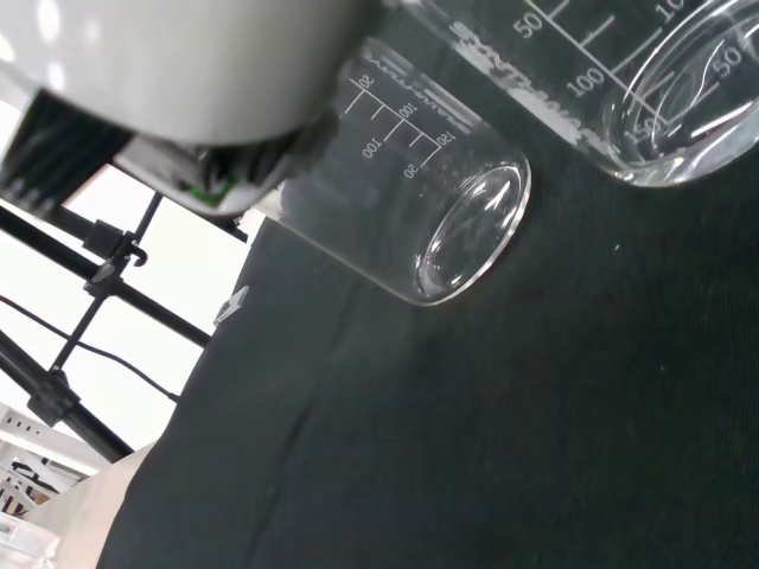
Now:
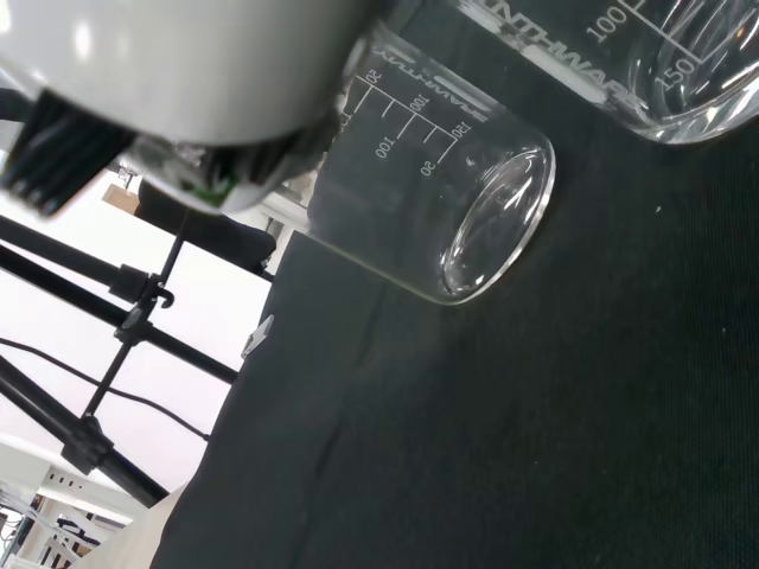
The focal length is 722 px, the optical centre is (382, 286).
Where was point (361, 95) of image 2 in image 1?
[352, 97]
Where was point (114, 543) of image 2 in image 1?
[75, 494]
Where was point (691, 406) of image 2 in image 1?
[628, 432]
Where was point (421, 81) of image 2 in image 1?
[411, 91]
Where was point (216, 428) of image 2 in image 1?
[185, 393]
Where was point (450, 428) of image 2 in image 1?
[414, 423]
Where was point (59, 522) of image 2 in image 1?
[14, 465]
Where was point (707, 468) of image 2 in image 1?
[635, 489]
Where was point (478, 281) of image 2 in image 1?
[451, 284]
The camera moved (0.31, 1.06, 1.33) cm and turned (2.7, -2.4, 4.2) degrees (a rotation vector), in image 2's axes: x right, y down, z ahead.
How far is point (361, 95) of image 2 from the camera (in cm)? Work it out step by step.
In image 1: (352, 97)
Lens distortion: small
Without the rotation = (352, 97) rotated by (-2.7, 2.4, -4.2) degrees = (370, 135)
Shift in y = 135 - 95 = 40 px
Pixels from centre = 135 - 286 = -151 px
Depth = (focal length × move down - pixels from centre × move ahead) / shift = (722 × 1.06 - (-151) × 1.33) / 40 = (765.32 - (-200.83)) / 40 = 966.15 / 40 = 24.2 cm
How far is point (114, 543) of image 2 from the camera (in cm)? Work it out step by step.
In image 1: (75, 494)
Lens distortion: small
Without the rotation = (75, 494) rotated by (-2.7, 2.4, -4.2) degrees = (123, 549)
Shift in x = 123 - 114 = 9 px, too small to triangulate
Depth ≈ 63.2 cm
